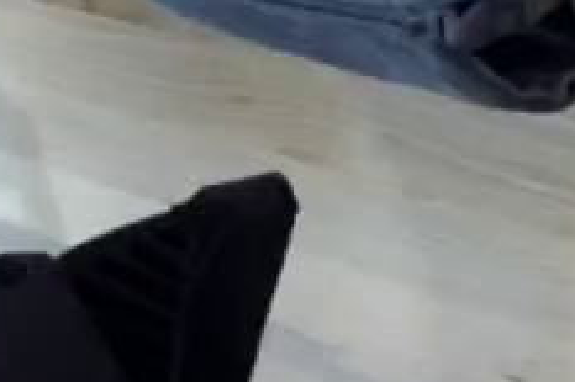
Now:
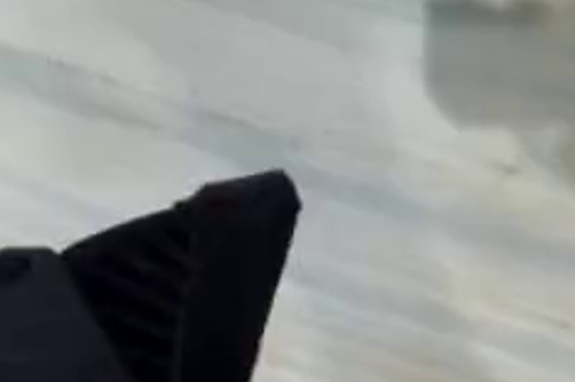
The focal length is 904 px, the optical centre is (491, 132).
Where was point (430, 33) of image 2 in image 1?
[427, 256]
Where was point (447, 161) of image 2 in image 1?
[463, 370]
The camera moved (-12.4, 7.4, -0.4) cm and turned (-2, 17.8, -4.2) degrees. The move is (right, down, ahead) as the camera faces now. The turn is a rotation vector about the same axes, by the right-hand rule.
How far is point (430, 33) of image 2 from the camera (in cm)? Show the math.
Same point in image 1: (427, 256)
Lens distortion: small
Corrected for the turn = (427, 256) rotated by (2, -17.8, 4.2) degrees = (121, 216)
Shift in x = 121 - 430 = -309 px
Pixels from centre = 121 - 491 = -370 px
Depth = (focal length * move right - pixels from centre * move ahead) / shift = (904 * (-12.4) - (-370) * (-0.4)) / (-309) = (-11209.6 - 148) / (-309) = -11357.6 / (-309) = 36.8 cm
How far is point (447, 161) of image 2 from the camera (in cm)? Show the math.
Same point in image 1: (463, 370)
Lens distortion: small
Corrected for the turn = (463, 370) rotated by (2, -17.8, 4.2) degrees = (154, 337)
Shift in x = 154 - 447 = -293 px
Pixels from centre = 154 - 491 = -337 px
Depth = (focal length * move right - pixels from centre * move ahead) / shift = (904 * (-12.4) - (-337) * (-0.4)) / (-293) = (-11209.6 - 134.8) / (-293) = -11344.4 / (-293) = 38.7 cm
